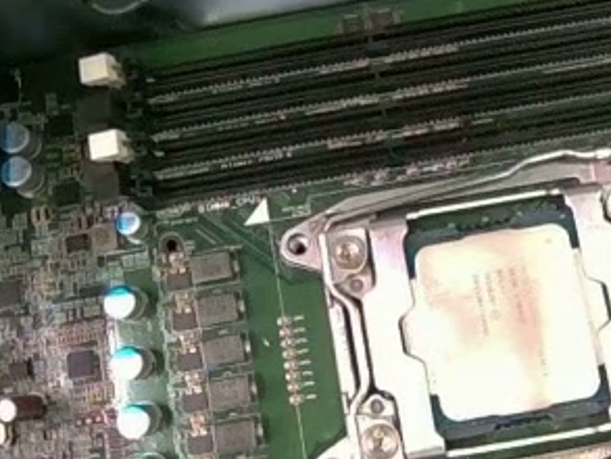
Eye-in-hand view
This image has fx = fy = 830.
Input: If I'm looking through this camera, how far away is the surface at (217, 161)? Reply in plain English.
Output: Looks like 0.218 m.
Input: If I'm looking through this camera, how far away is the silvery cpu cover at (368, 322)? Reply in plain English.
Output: Looks like 0.203 m.
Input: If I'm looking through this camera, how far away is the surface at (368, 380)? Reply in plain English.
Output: Looks like 0.201 m.
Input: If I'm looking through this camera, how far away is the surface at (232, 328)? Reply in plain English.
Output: Looks like 0.210 m.
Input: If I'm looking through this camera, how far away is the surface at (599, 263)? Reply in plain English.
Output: Looks like 0.196 m.
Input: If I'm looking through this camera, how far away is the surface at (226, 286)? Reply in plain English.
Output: Looks like 0.212 m.
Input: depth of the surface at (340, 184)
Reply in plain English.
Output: Approximately 0.213 m.
